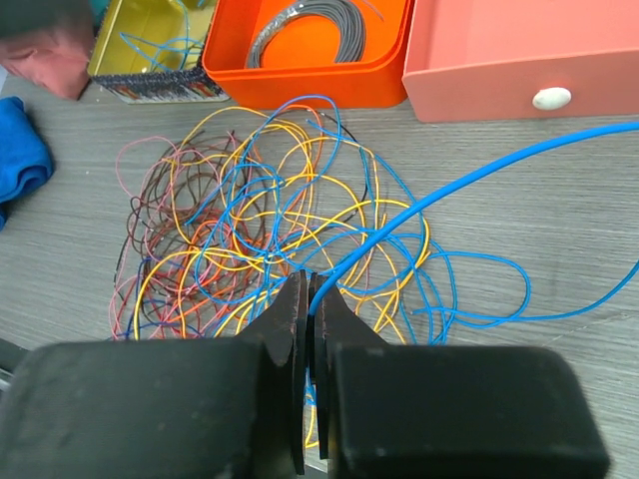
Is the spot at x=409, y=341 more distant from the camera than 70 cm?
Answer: No.
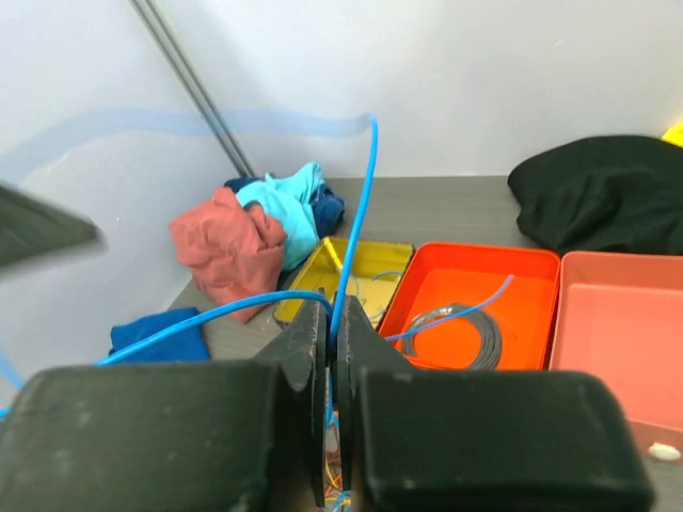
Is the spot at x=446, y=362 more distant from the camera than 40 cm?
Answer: Yes.
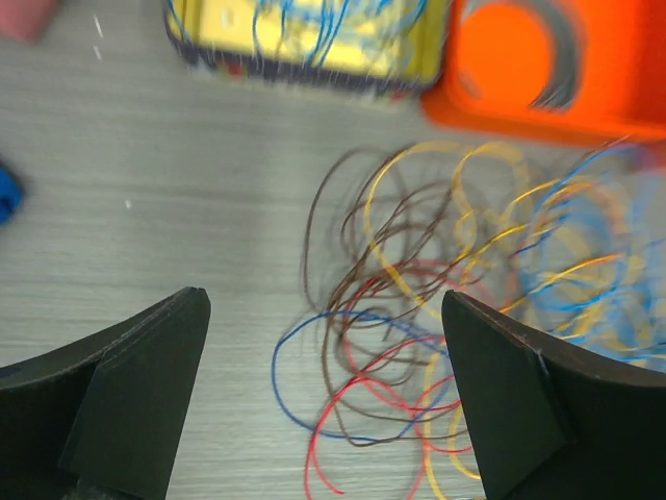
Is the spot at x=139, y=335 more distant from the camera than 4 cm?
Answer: Yes.
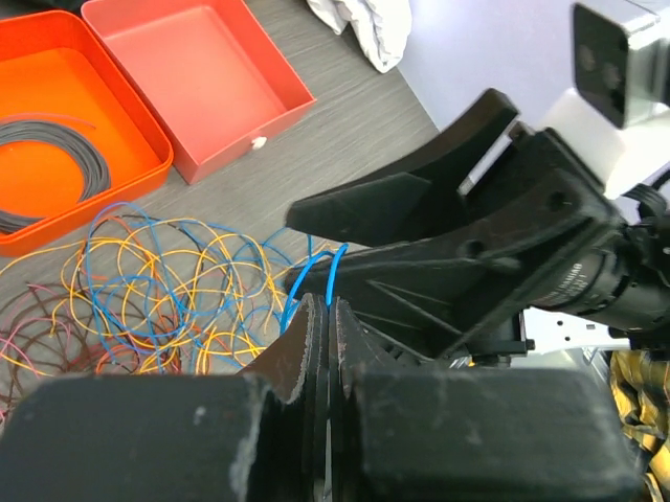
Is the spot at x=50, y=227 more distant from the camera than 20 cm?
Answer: Yes.
